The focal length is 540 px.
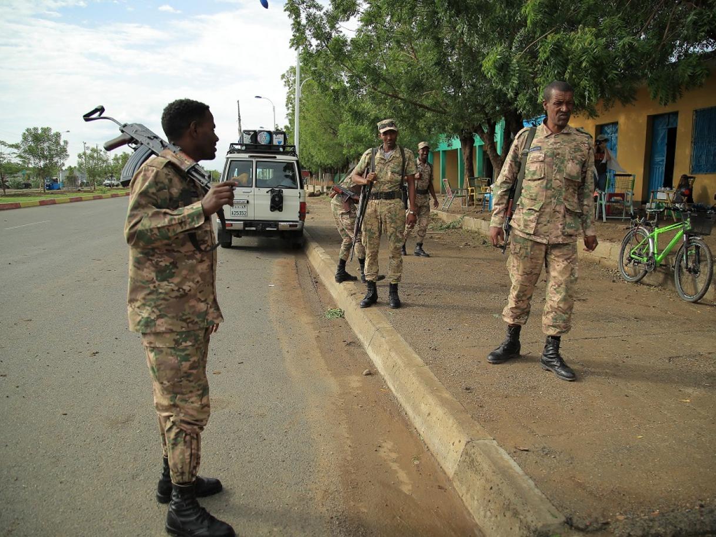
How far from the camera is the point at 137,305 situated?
227 centimetres

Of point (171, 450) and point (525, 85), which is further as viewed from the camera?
point (525, 85)

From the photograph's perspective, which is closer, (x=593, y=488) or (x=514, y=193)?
(x=593, y=488)

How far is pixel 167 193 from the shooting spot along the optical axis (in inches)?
88.2

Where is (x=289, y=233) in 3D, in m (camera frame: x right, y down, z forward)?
(-1.45, -0.75, 11.49)

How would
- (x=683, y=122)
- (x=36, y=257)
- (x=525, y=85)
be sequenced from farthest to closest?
1. (x=683, y=122)
2. (x=36, y=257)
3. (x=525, y=85)

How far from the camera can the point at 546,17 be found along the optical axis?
21.5 ft

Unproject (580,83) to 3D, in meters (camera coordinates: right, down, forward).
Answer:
(2.49, -2.07, 6.07)

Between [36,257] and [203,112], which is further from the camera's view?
[36,257]

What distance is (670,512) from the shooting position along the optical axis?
2257 millimetres

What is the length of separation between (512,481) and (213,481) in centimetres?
142

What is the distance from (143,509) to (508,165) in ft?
10.4

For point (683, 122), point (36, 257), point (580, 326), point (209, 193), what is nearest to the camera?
point (209, 193)

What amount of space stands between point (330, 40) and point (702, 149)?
354 inches

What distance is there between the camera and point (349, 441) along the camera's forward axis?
10.7 ft

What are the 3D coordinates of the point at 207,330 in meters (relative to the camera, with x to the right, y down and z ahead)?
(-0.68, 0.28, 2.45)

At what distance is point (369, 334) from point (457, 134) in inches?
506

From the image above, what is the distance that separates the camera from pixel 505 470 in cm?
252

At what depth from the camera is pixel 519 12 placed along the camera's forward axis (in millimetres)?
7249

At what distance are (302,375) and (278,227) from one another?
6840mm

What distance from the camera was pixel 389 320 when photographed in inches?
202

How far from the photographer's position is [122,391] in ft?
12.6

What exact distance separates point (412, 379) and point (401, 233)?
7.35 feet
